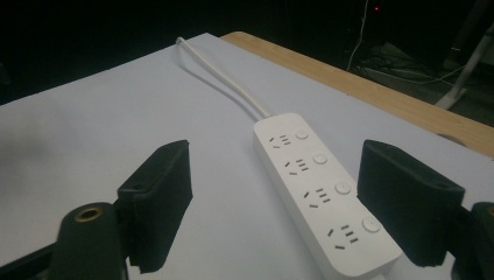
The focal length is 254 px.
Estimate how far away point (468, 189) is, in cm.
27.8
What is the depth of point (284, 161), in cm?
27.5
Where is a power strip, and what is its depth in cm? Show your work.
Pixel: (326, 198)
Edges: (292, 218), (351, 178)
Size in the image = √((351 - 292)² + (218 - 178)²) = 71 px
Actual size ≈ 7.1 cm
Distance from the camera = focal length · actual size / size in the image = 254 · 7.1 / 71 = 25.4 cm
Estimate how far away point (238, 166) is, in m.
0.315
